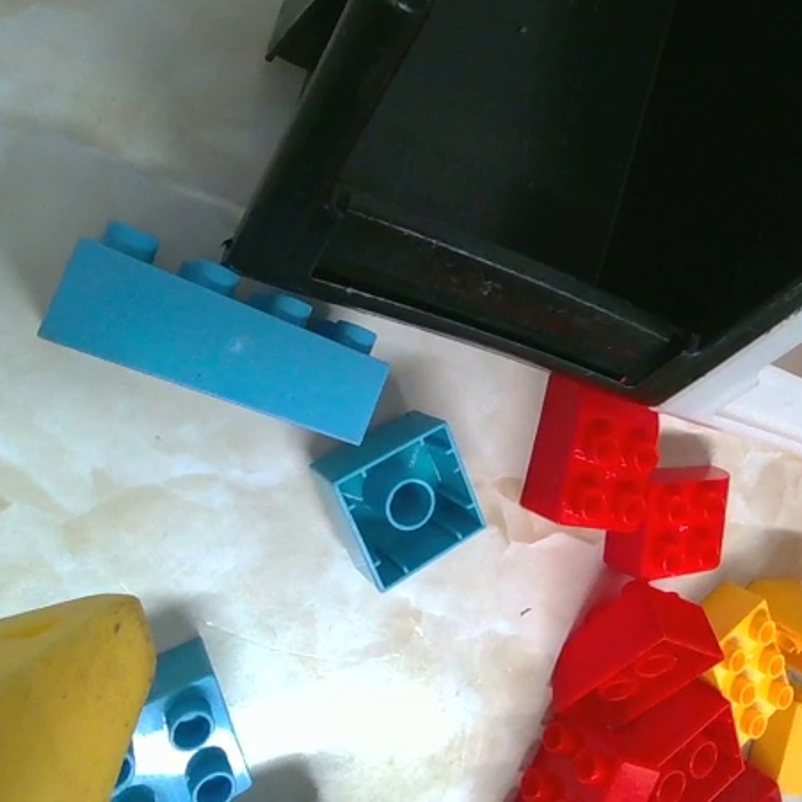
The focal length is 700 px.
Question: Is the gripper located right or left of the light blue lego seen at [182, 329] in the camera view?
Answer: right

Question: Assuming the square blue brick seen at [182, 758] stays put, should the light blue lego seen at [182, 329] be carried down or up in the picture to reach it?
Answer: down

Question: moving the square blue brick seen at [182, 758] right: does that increase its distance from the gripper?
Answer: no

